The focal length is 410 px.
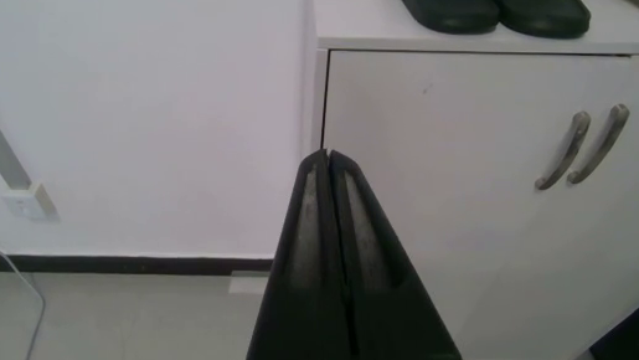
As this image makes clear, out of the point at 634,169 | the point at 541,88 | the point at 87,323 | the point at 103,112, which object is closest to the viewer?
the point at 541,88

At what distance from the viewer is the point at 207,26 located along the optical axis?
53.4 cm

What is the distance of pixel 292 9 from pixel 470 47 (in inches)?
11.79

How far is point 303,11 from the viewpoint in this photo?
0.525 m

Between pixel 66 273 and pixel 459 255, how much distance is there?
0.844m

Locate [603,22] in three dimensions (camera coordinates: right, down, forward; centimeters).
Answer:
(22.2, -12.3, 33.0)

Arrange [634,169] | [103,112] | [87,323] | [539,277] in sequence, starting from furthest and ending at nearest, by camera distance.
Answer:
[87,323] > [103,112] > [539,277] > [634,169]

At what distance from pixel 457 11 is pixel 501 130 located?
10.9 cm

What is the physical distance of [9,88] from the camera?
570 mm

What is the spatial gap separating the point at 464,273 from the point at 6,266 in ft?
3.095

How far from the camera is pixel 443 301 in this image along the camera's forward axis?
1.768 ft

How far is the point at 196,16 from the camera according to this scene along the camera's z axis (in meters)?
0.524

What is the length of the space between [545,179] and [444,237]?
0.113 meters

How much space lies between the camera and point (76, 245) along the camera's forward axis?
82.1cm

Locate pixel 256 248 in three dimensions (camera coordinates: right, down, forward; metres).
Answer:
(-0.140, 0.148, 0.862)

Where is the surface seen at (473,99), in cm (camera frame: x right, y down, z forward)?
(11.8, -6.2, 32.3)

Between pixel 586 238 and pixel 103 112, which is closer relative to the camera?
pixel 586 238

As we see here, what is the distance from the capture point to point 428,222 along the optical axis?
0.423m

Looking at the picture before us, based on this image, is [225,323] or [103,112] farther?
[225,323]

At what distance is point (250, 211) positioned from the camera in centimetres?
77.9

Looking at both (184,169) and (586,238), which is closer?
(586,238)

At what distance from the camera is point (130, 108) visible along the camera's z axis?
60.7 centimetres

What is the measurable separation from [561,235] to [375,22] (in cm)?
32.2
